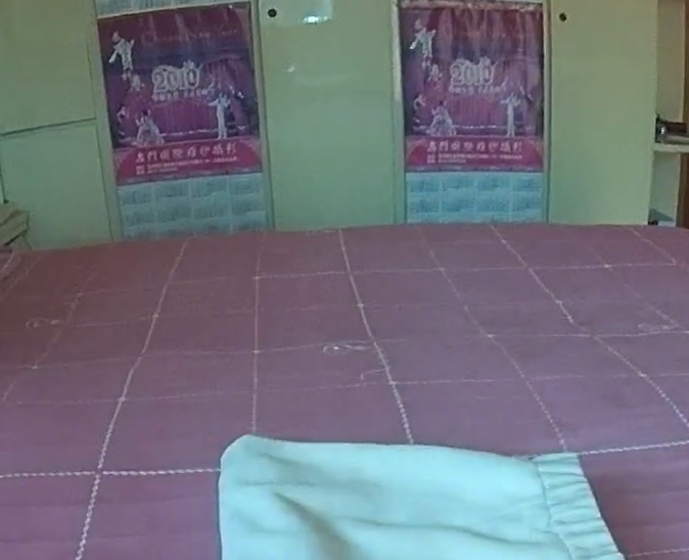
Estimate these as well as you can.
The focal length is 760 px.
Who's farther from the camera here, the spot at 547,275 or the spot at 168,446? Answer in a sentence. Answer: I'd go with the spot at 547,275.
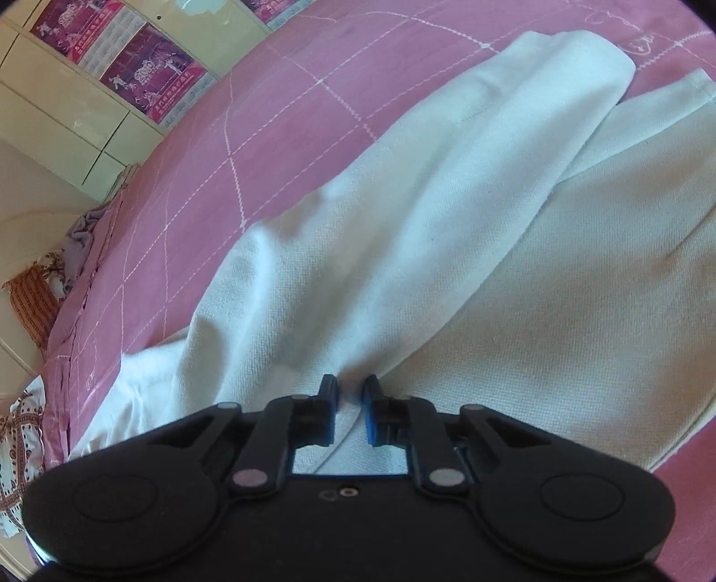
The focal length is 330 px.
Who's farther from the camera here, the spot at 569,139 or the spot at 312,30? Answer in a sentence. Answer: I'd go with the spot at 312,30.
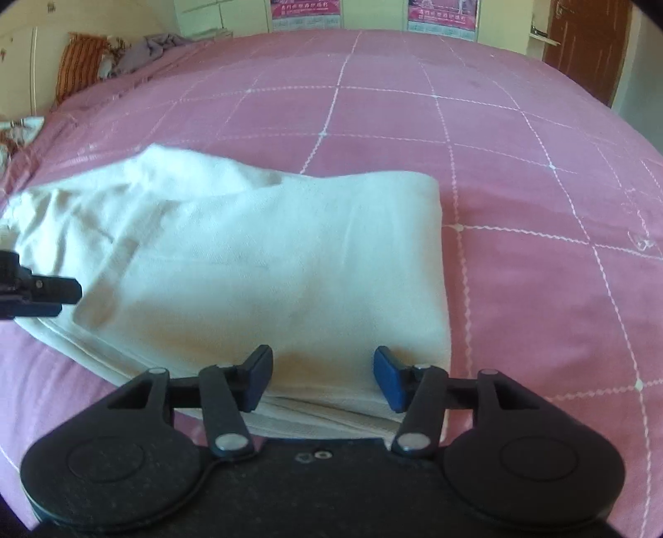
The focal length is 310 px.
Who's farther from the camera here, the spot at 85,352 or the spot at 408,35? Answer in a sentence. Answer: I'd go with the spot at 408,35.
